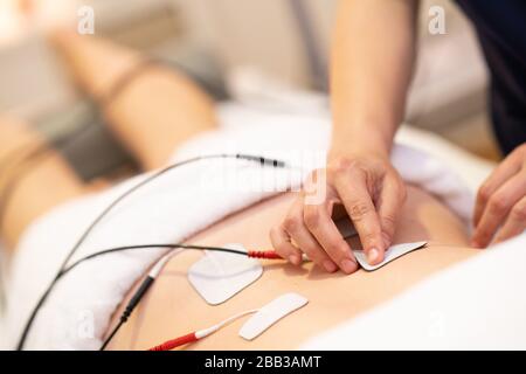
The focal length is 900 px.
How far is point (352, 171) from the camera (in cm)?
66.4
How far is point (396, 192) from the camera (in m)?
0.663
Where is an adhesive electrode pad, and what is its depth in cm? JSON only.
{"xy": [389, 251], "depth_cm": 64.2}
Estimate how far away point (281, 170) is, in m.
0.729
